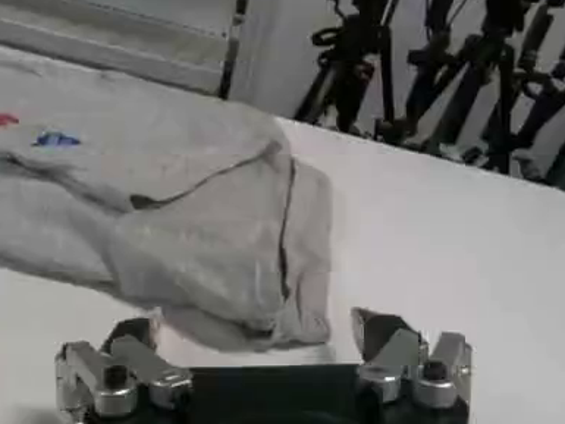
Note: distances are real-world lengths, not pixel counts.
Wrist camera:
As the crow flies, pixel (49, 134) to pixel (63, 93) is 4.2 in.
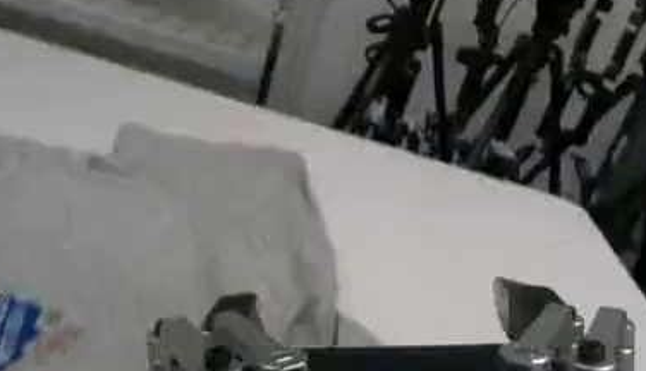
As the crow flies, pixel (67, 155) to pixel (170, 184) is 3.4 in.
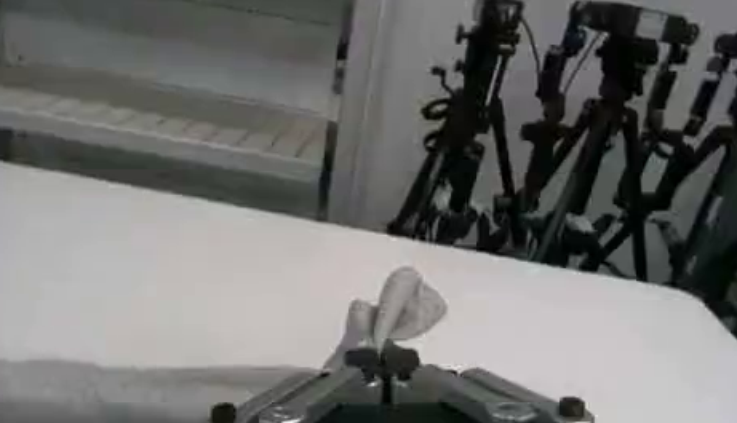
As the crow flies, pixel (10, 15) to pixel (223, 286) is 50.0 in.
